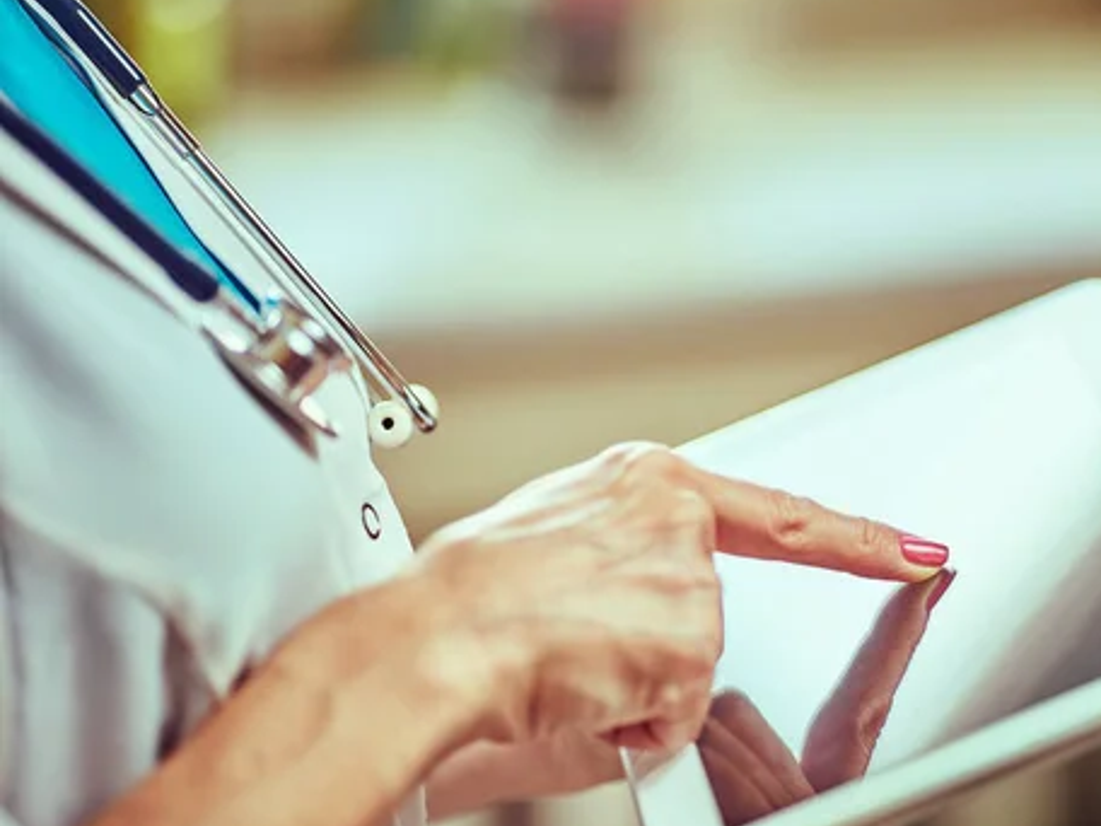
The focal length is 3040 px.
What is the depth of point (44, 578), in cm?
86.8
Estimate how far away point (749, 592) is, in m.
1.069
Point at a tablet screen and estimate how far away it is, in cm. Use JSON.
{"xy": [954, 629], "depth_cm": 104.5}
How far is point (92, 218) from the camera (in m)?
0.886
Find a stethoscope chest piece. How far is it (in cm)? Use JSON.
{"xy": [281, 358], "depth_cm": 89.7}
